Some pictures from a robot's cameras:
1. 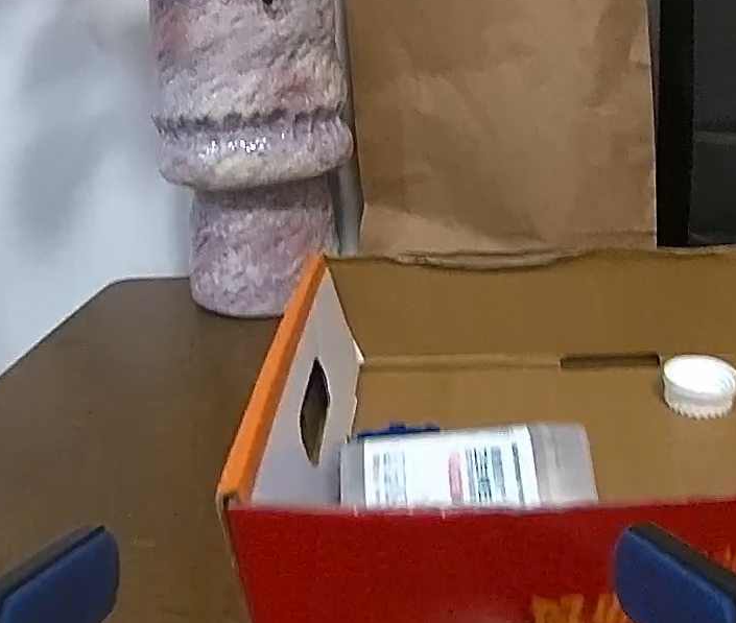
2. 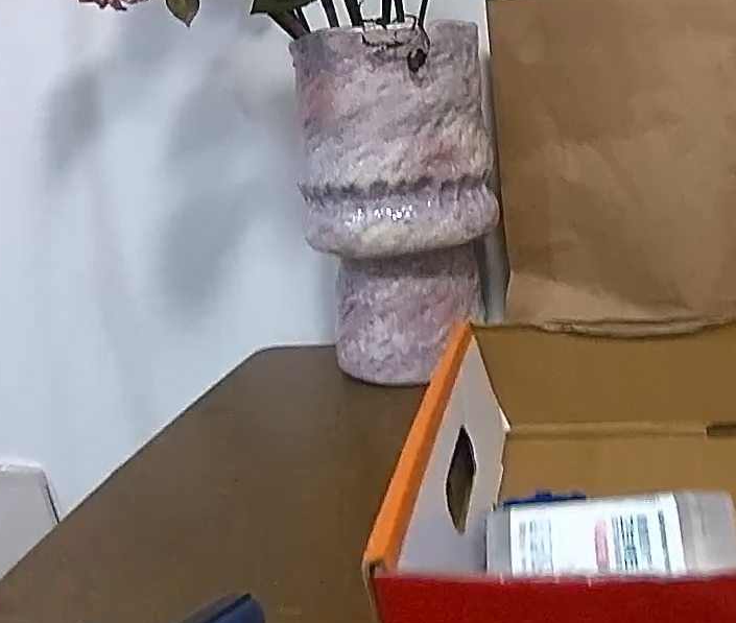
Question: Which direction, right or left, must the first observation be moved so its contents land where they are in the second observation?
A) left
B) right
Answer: B

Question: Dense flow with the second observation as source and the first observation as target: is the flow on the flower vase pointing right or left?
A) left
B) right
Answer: A

